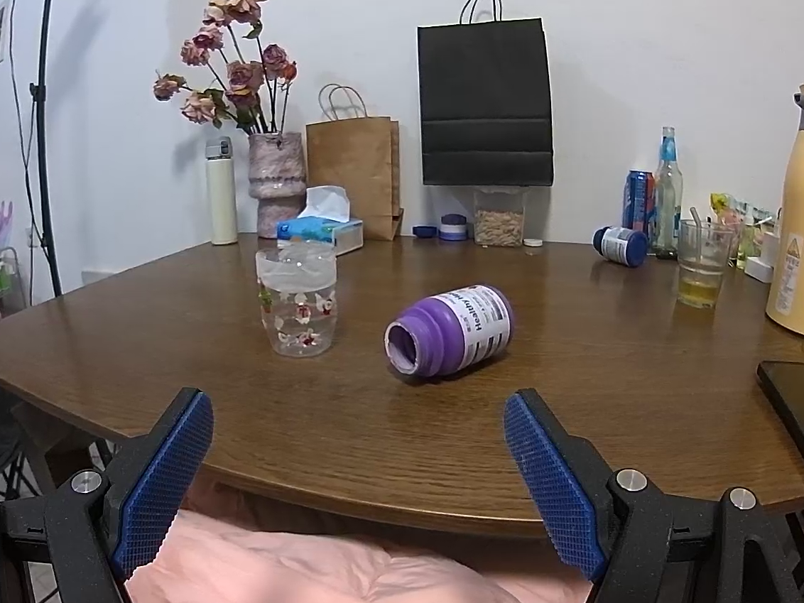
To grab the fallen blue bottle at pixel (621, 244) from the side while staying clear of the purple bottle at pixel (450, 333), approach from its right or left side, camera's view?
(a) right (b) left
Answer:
(a)
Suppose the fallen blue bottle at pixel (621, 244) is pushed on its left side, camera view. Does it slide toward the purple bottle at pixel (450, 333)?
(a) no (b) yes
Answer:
(a)
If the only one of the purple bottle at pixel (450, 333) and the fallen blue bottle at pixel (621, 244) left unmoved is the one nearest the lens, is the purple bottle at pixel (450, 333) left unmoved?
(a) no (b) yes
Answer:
(b)
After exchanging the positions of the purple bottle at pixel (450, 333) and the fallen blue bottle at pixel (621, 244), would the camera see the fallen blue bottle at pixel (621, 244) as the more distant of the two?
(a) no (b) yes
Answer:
(a)
